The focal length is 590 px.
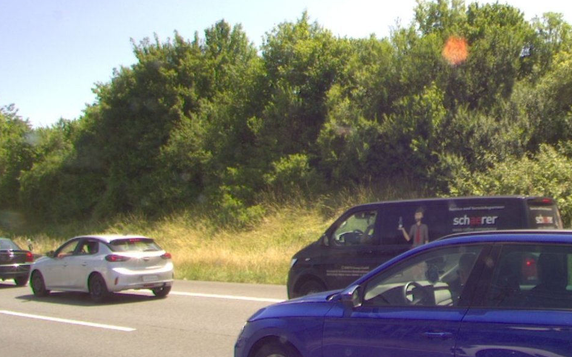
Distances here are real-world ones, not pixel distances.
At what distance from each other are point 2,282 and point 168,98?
57.5 ft

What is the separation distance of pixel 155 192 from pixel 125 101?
7.82 metres

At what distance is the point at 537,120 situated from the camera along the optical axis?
22075 mm

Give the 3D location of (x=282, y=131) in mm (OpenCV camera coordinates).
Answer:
(-41, -2279, 30623)

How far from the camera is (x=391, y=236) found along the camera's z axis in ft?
29.6

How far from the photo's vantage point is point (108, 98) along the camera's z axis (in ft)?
130

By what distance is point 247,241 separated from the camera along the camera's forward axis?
25881 millimetres

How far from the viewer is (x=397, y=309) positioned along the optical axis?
385 centimetres

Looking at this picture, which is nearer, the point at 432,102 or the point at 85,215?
the point at 432,102

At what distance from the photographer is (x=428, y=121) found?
23.7 m

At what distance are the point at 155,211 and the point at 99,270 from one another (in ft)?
64.2

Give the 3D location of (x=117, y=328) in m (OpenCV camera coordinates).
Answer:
(-2.60, 2.29, 9.94)

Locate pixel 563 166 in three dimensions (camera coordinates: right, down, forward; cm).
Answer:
(943, -48, 1909)

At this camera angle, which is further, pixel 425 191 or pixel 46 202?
pixel 46 202

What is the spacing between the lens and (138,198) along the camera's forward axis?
33737 millimetres

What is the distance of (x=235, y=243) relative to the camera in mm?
25067

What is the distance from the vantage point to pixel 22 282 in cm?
1939

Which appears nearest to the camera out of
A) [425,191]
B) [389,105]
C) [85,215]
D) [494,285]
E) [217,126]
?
[494,285]

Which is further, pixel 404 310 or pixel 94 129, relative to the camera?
pixel 94 129

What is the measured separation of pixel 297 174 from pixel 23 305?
52.2 ft

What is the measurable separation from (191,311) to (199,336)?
2891 mm

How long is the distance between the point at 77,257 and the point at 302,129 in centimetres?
2021

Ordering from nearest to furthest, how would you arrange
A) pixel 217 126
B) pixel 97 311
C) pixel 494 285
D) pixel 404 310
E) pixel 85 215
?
pixel 494 285
pixel 404 310
pixel 97 311
pixel 217 126
pixel 85 215
